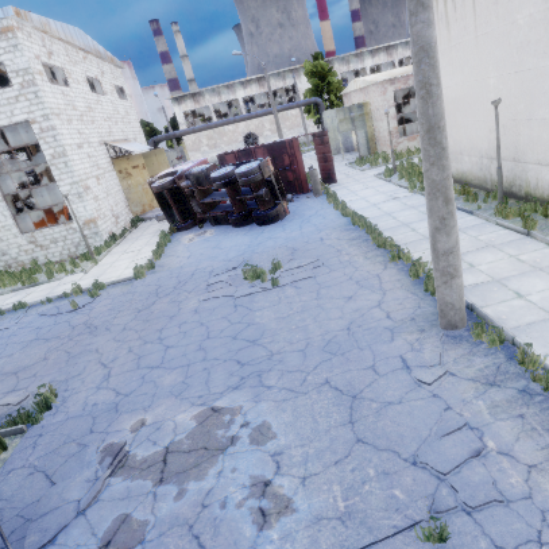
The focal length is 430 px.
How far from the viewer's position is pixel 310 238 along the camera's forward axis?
16259 mm

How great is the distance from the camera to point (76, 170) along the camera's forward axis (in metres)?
23.4

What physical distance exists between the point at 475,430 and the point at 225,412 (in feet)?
13.1

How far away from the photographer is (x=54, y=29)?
2532 centimetres

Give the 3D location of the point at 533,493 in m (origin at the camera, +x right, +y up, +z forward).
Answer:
(2.84, -2.39, 4.39)

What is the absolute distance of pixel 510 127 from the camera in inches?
541

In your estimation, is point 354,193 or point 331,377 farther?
point 354,193

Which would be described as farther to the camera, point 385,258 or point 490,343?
point 385,258

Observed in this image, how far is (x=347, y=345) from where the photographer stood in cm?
830

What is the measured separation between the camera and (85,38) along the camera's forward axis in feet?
99.7

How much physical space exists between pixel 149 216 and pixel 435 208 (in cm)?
2646

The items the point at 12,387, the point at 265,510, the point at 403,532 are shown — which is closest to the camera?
the point at 403,532

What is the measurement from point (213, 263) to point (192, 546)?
469 inches

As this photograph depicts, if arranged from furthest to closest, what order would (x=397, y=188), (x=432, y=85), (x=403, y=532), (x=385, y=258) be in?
1. (x=397, y=188)
2. (x=385, y=258)
3. (x=432, y=85)
4. (x=403, y=532)

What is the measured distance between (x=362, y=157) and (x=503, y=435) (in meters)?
27.9

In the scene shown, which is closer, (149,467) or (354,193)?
(149,467)

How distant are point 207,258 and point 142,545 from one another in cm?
1269

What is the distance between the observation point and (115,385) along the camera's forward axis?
30.6ft

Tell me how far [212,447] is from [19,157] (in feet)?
226

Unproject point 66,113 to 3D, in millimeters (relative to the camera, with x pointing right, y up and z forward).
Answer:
(-10881, 8415, 24355)

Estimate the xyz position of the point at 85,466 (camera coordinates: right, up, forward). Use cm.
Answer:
(-298, -307, 697)

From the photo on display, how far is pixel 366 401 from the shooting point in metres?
6.59

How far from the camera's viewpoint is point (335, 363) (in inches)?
309
